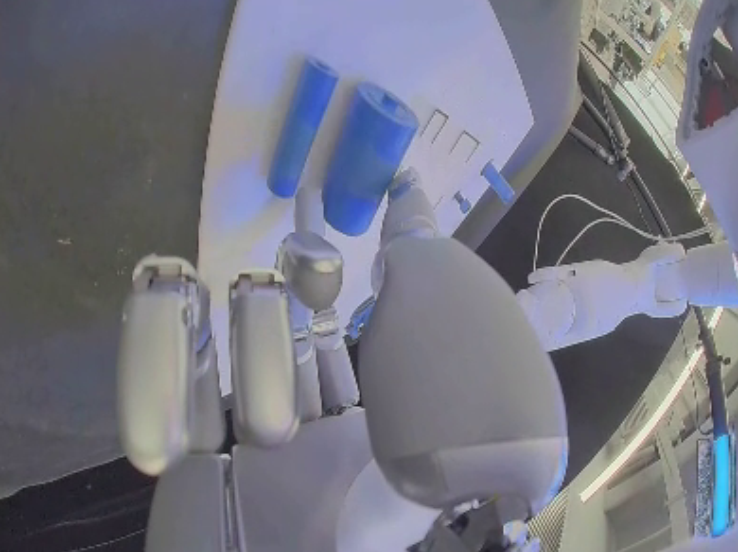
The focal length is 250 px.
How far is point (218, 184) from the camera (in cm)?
9.9
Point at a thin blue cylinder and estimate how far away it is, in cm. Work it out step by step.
Pixel: (305, 123)
Edge pixels: (278, 193), (323, 65)
Apparent span = sqrt((323 - 278)^2 + (193 - 65)^2) = 136 px
True span: about 4.8 cm
Depth = focal length * true span / apparent span = 250 * 4.8 / 136 = 8.8 cm
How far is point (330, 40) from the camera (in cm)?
8.6
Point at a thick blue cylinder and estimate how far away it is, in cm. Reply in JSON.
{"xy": [368, 157], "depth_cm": 10.7}
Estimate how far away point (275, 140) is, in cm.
10.4
